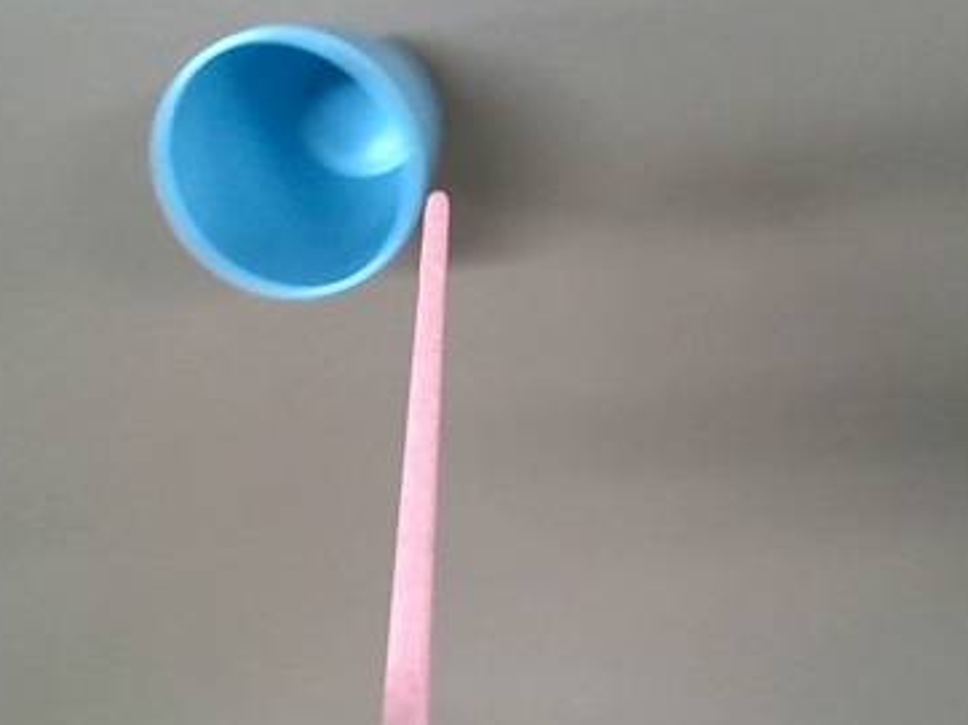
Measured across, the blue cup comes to 83mm.
